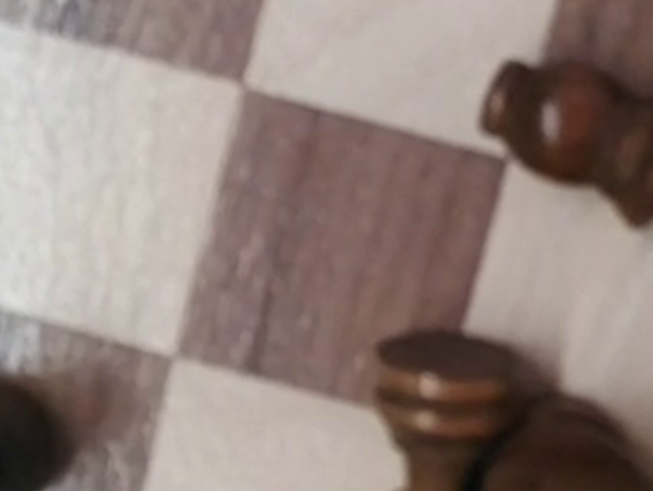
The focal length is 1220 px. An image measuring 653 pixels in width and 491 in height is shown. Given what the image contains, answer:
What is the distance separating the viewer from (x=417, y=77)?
0.130 m

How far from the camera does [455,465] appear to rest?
0.398 feet

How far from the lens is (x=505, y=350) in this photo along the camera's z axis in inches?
4.98

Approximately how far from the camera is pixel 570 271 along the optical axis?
0.426 feet

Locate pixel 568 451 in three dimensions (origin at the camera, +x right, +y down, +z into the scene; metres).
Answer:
(0.023, 0.019, 0.112)

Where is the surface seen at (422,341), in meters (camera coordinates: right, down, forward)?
(0.010, 0.010, 0.128)

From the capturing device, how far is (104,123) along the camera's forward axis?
0.134 meters

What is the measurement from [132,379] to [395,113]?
0.136 feet

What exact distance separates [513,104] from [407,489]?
0.135ft

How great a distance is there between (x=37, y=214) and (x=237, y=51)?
0.029 metres

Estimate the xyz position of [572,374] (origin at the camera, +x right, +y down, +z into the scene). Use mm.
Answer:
(27, 14, 131)

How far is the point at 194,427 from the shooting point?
136mm

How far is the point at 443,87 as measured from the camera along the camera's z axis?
0.130 metres

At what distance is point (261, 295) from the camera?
0.438 feet

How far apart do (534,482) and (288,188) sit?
0.043m

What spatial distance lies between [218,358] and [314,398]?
11 mm

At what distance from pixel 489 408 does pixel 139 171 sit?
0.152 feet

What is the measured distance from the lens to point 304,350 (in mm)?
134
